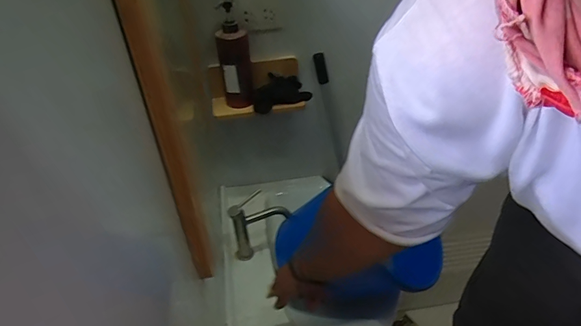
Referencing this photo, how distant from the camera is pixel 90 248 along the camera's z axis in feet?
2.234

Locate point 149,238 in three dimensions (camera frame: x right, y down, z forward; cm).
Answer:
(-29.7, 15.8, 78.8)

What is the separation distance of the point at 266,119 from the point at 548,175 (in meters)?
0.876

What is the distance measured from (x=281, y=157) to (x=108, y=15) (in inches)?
30.40

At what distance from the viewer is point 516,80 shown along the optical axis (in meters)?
0.164

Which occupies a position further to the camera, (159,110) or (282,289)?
(159,110)

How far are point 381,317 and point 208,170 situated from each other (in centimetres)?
57.9

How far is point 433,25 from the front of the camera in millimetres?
210

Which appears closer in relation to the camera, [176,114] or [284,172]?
[176,114]

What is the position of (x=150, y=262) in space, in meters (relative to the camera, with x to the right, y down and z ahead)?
(-0.302, 0.215, 0.805)

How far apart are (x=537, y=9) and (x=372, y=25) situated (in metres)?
0.959

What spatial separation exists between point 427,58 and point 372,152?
0.101 meters

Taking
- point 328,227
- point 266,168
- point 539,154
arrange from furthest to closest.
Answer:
1. point 266,168
2. point 328,227
3. point 539,154

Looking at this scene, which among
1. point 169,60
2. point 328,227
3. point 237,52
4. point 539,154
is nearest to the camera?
point 539,154

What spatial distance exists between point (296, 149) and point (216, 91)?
0.317m

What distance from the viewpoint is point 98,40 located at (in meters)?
0.448

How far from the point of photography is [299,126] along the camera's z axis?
3.704 feet

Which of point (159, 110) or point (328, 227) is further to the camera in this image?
point (159, 110)

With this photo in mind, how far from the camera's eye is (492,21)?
0.187m

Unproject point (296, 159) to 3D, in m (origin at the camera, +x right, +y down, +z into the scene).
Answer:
(0.020, -0.011, 1.182)

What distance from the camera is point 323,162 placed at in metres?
1.227

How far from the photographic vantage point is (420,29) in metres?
0.217

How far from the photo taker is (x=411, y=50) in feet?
0.733
